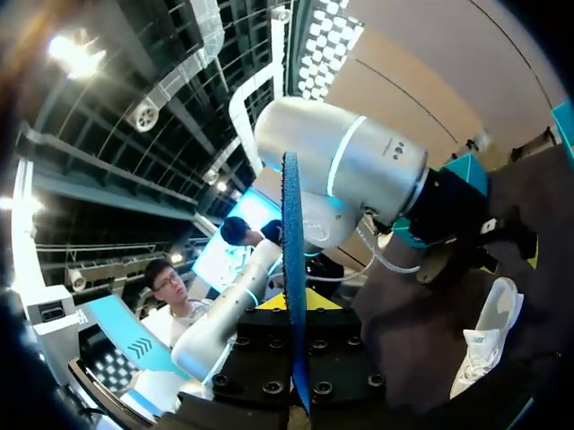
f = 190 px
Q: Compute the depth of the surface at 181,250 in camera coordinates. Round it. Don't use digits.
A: twenty-one feet
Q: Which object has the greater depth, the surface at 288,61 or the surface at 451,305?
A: the surface at 288,61
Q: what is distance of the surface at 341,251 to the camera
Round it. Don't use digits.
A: seven feet
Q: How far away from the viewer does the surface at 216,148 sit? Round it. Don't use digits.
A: nineteen feet
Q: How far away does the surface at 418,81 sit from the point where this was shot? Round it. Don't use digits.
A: four feet
